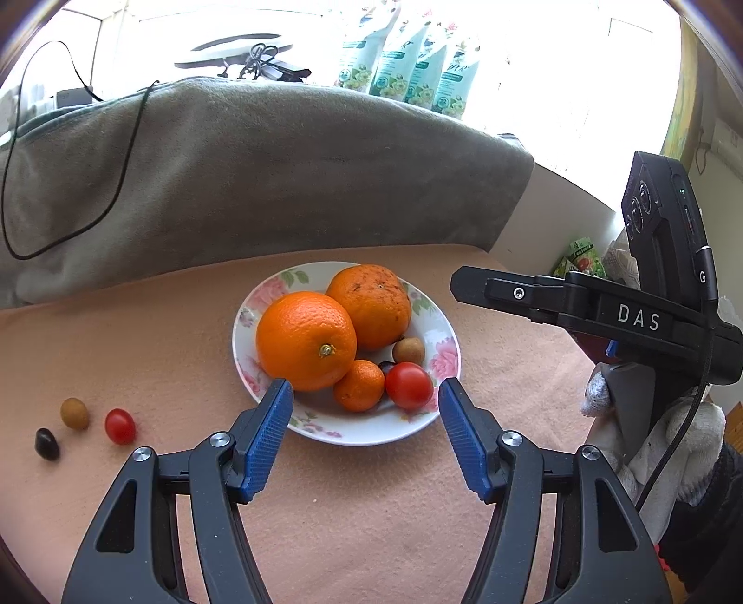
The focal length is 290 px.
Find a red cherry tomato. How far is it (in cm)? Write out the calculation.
Pixel: (408, 384)
Endpoints: (392, 400), (425, 372)
Size in pixels = sqrt((425 - 392)**2 + (400 - 372)**2) = 43 px
Real size ~ 2.9 cm
Distance = focal length * real size / size in pixels = 290 * 2.9 / 43 = 19.6 cm
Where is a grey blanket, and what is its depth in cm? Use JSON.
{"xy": [238, 168], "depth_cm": 19.9}
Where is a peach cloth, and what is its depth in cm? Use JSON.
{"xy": [385, 523], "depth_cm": 14.1}
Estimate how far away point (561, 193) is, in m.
0.444
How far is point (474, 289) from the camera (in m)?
0.131
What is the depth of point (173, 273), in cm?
23.8
